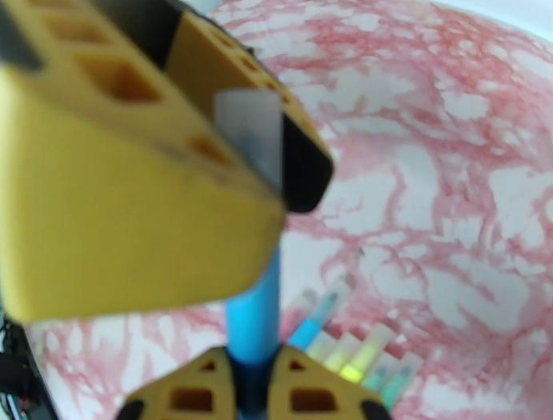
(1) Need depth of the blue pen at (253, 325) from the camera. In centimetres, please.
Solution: about 7.7cm
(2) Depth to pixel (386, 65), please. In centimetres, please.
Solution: about 32.2cm
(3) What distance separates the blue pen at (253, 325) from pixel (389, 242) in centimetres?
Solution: about 18.8cm
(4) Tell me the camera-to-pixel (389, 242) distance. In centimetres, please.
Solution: about 24.2cm
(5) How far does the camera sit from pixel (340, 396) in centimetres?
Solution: about 6.6cm
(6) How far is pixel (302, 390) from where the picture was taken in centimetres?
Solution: about 6.8cm
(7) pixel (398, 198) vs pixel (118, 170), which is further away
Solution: pixel (398, 198)
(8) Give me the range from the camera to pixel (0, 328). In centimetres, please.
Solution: about 35.8cm
